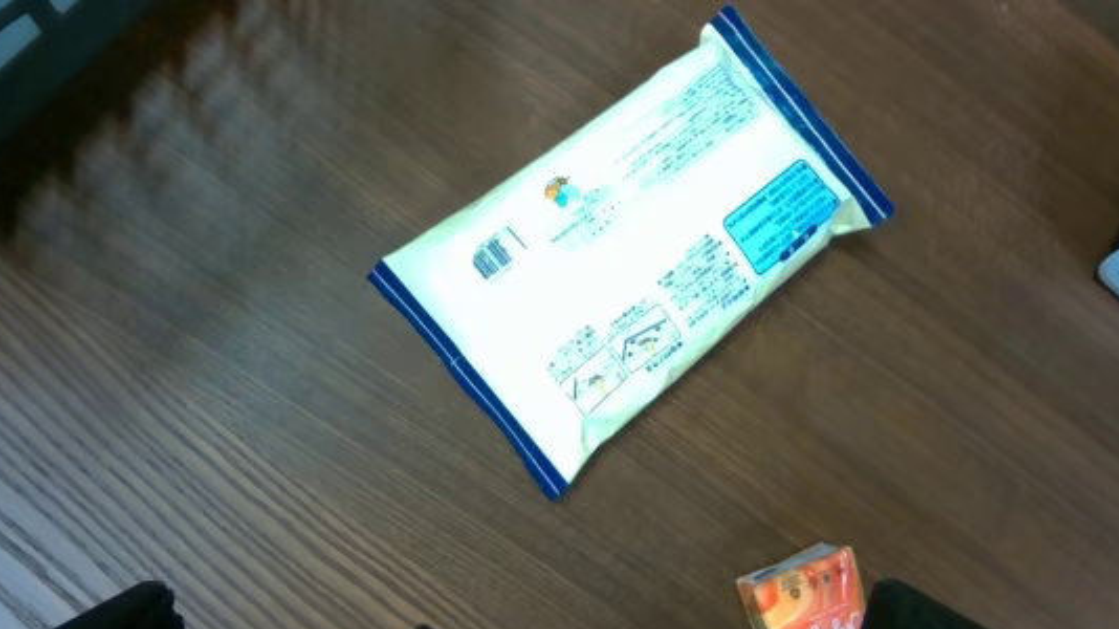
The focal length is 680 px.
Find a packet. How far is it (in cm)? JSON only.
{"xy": [579, 284], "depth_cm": 32.6}
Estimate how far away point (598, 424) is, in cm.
32.3
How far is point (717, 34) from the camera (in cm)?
34.6
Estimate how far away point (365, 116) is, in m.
0.347
